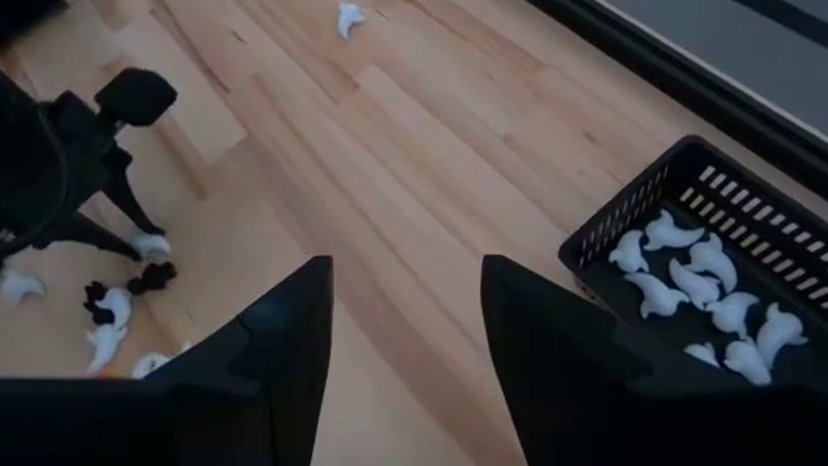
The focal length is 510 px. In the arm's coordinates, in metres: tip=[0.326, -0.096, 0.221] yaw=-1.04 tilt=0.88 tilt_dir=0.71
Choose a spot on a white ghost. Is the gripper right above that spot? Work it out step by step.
White ghost: at (674, 238)
Spot straight below the gripper: (453, 397)
Offset right in the image ≈ 0.143 m
Offset up in the image ≈ 0.088 m
Image right, in the arm's axes = (cos(yaw), sin(yaw)) = (cos(-1.04), sin(-1.04)) = (0.506, -0.862)
Image up, in the arm's axes = (-sin(yaw), cos(yaw)) = (0.862, 0.506)
Move = offset right · image right + offset up · image up = 0.143 · (0.506, -0.862) + 0.088 · (0.862, 0.506) = (0.148, -0.079) m
Goal = tip + move = (0.326, -0.096) + (0.148, -0.079) = (0.474, -0.175) m
Length of the move = √(0.148² + (-0.079)²) = 0.168 m
Lined up (within 0.02 m)? 0.168 ≥ 0.02, so no
